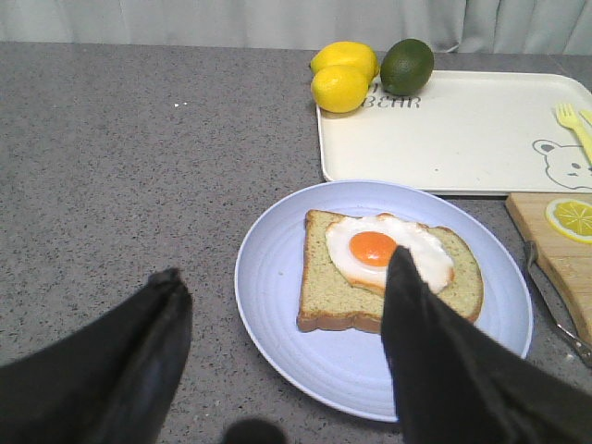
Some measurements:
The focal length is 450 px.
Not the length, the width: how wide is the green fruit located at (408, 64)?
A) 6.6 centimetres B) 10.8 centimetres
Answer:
A
